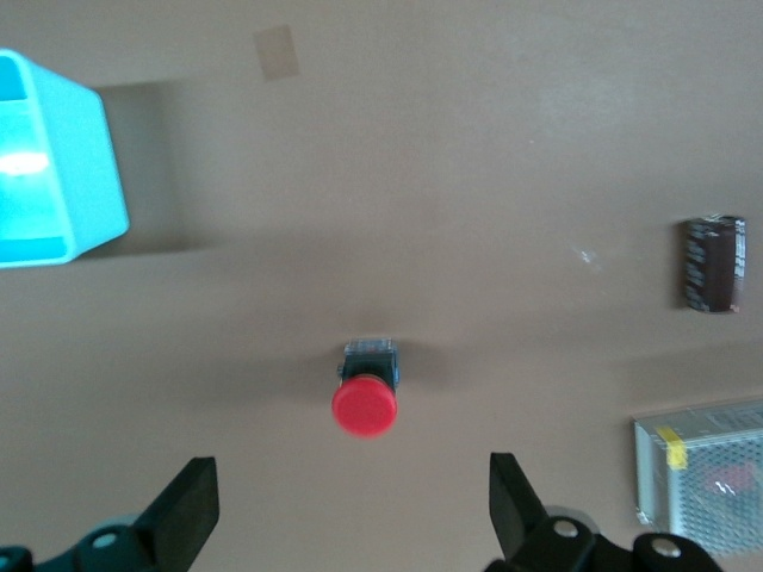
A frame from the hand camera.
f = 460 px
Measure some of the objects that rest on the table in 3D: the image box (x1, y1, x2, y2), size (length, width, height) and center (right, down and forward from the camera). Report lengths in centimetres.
- black cylindrical capacitor: [684, 216, 745, 313], [6.2, 3.0, 2.5], [22.1, -1.6, 30.6] cm

